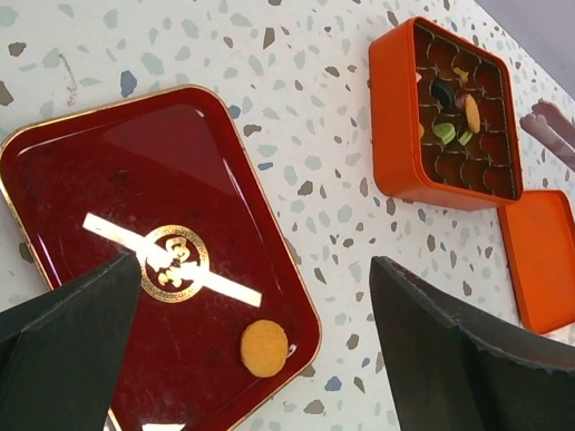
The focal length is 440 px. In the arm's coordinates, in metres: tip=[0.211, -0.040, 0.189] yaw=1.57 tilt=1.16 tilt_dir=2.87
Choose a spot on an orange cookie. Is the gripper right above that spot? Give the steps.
Orange cookie: pixel (264, 341)
Where the gripper would land: (124, 283)
Gap right in the image ≈ 0.107 m
Gap up in the image ≈ -0.042 m
Image right, in the arm's axes = (cos(yaw), sin(yaw)) = (cos(1.57), sin(1.57)) = (0.001, 1.000)
Image up, in the arm's axes = (-sin(yaw), cos(yaw)) = (-1.000, 0.001)
Move = gap right × image right + gap up × image up = 0.107 × (0.001, 1.000) + (-0.042) × (-1.000, 0.001) = (0.042, 0.107) m
Goal = tip + move = (0.211, -0.040) + (0.042, 0.107) = (0.253, 0.067) m
Distance to move = √(0.042² + 0.107²) = 0.115 m
Lined up (within 0.02 m)? 0.115 ≥ 0.02, so no
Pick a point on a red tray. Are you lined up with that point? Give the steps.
Red tray: pixel (150, 163)
Where the gripper would land: (124, 283)
Gap right in the image ≈ 0.011 m
Gap up in the image ≈ 0.088 m
Image right, in the arm's axes = (cos(yaw), sin(yaw)) = (cos(1.57), sin(1.57)) = (0.001, 1.000)
Image up, in the arm's axes = (-sin(yaw), cos(yaw)) = (-1.000, 0.001)
Move = gap right × image right + gap up × image up = 0.011 × (0.001, 1.000) + 0.088 × (-1.000, 0.001) = (-0.088, 0.011) m
Goal = tip + move = (0.211, -0.040) + (-0.088, 0.011) = (0.123, -0.029) m
Distance to move = √((-0.088)² + 0.011²) = 0.089 m
Lined up (within 0.02 m)? 0.089 ≥ 0.02, so no
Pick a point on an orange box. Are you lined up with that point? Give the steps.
Orange box: pixel (475, 176)
Where the gripper would land: (124, 283)
Gap right in the image ≈ 0.368 m
Gap up in the image ≈ 0.125 m
Image right, in the arm's axes = (cos(yaw), sin(yaw)) = (cos(1.57), sin(1.57)) = (0.001, 1.000)
Image up, in the arm's axes = (-sin(yaw), cos(yaw)) = (-1.000, 0.001)
Move = gap right × image right + gap up × image up = 0.368 × (0.001, 1.000) + 0.125 × (-1.000, 0.001) = (-0.125, 0.368) m
Goal = tip + move = (0.211, -0.040) + (-0.125, 0.368) = (0.086, 0.328) m
Distance to move = √((-0.125)² + 0.368²) = 0.389 m
Lined up (within 0.02 m)? 0.389 ≥ 0.02, so no
